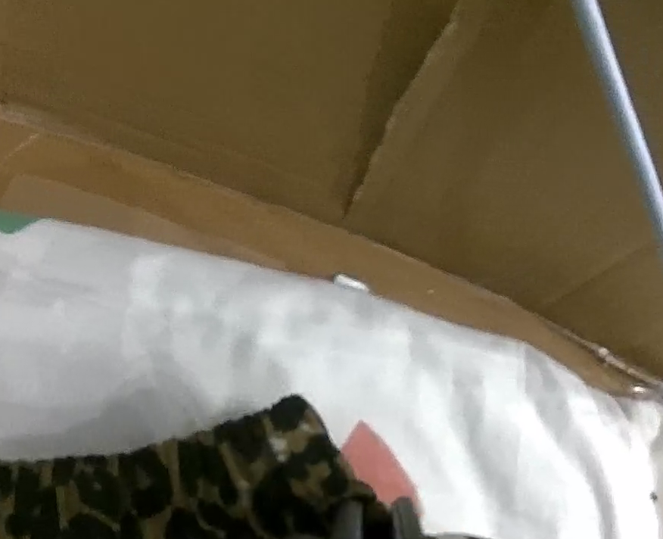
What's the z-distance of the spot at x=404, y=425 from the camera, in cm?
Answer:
Somewhere near 22.4 centimeters.
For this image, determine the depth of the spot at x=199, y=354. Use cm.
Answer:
Its depth is about 21.7 centimeters.
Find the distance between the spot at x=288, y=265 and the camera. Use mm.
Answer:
About 264 millimeters from the camera.
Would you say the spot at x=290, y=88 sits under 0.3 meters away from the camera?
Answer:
Yes.
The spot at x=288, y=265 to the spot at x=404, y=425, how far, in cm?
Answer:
About 9.3 centimeters.
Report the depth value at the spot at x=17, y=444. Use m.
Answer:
0.173 meters, roughly.
